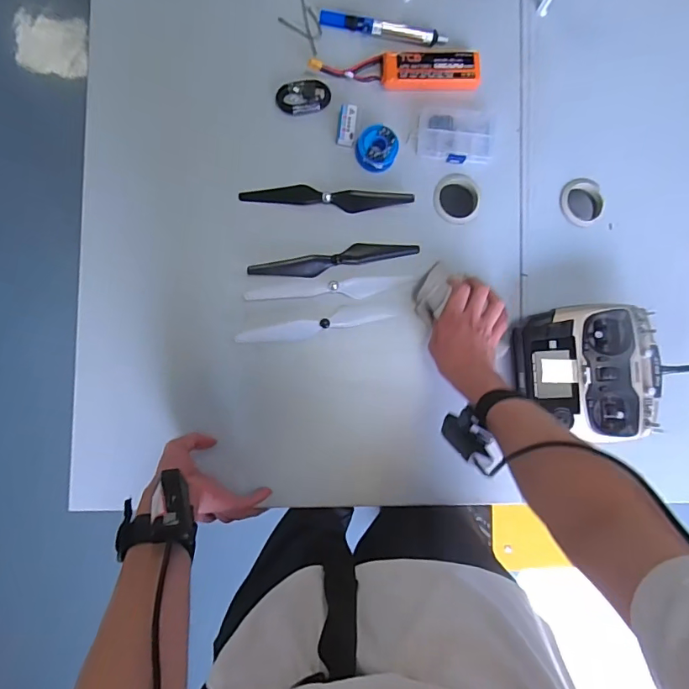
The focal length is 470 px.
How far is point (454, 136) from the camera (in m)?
0.66
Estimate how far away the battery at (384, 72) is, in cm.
65.4
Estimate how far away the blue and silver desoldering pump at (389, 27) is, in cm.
65.9
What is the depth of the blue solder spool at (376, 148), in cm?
64.7
